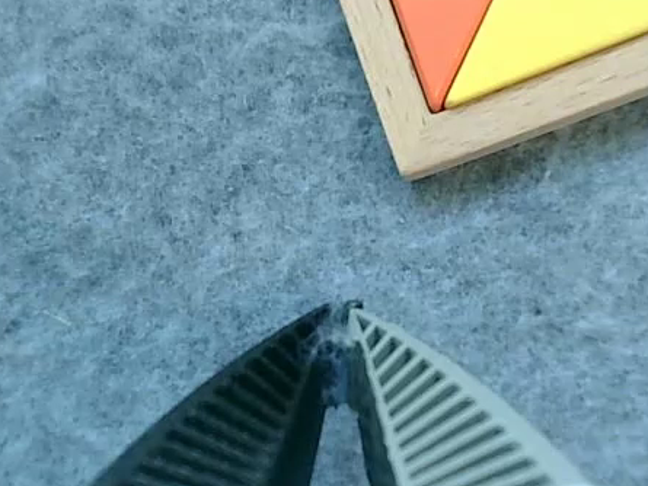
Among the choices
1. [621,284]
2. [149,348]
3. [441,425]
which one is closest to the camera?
[441,425]

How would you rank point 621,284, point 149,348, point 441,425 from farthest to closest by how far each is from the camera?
point 149,348
point 621,284
point 441,425

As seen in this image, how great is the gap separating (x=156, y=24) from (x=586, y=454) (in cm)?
12.3

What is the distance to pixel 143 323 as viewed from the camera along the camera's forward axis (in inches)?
5.58

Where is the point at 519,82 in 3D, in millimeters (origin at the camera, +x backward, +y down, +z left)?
(-117, -29, -36)

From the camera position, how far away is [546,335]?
0.123 metres

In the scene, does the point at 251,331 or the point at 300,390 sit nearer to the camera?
the point at 300,390

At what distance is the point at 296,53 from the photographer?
0.136m

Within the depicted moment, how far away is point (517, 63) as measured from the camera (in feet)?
0.383

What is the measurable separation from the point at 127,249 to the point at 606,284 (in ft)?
0.319

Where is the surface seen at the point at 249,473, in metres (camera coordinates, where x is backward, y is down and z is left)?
(-0.090, 0.031, 0.010)

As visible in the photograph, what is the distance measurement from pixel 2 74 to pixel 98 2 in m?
0.027

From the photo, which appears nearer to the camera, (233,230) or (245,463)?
(245,463)

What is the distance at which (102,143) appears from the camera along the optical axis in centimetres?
14.5

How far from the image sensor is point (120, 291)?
14.3 centimetres

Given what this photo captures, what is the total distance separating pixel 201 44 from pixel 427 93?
0.051 m

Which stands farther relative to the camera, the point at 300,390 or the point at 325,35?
the point at 325,35

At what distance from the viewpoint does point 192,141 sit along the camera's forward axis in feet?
0.460

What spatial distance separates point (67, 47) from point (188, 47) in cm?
2.8

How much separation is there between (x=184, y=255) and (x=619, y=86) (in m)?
0.091

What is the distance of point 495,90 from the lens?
11.8 cm

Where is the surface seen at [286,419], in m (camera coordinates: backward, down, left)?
(-0.101, 0.027, 0.006)

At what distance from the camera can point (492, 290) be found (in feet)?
0.412
